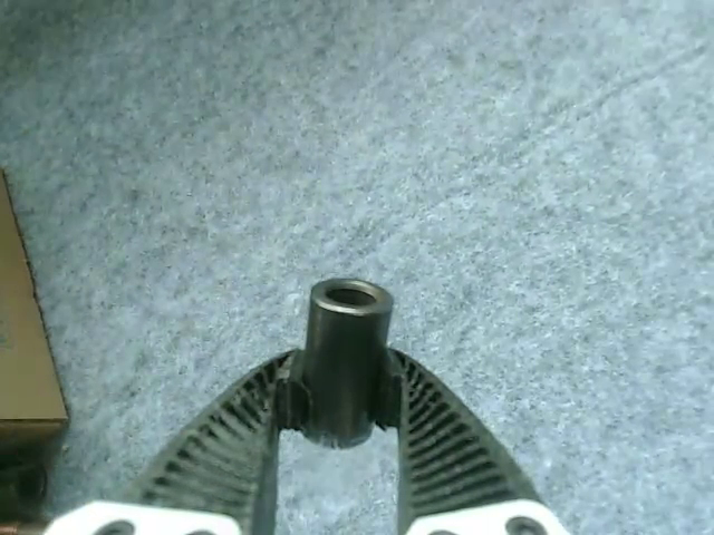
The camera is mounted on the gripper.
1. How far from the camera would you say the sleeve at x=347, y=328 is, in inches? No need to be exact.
4 inches
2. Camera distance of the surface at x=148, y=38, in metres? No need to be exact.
0.27 metres
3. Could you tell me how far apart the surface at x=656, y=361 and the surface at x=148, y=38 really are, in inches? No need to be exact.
11 inches
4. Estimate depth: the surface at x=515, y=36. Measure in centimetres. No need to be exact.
22 centimetres
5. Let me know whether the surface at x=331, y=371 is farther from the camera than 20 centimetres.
no
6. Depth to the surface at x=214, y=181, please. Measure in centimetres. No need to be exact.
24 centimetres
